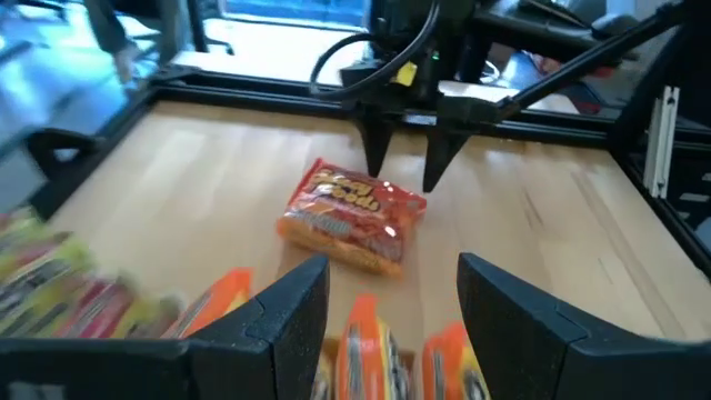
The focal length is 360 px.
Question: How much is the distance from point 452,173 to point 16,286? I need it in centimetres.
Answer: 44.4 centimetres

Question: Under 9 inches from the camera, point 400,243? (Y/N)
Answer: N

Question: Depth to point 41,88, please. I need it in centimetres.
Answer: 210.6 centimetres

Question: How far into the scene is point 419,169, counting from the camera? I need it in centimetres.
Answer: 49.1 centimetres

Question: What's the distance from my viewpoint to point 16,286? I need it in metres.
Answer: 0.209 metres

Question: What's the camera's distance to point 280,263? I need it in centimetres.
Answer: 35.9 centimetres

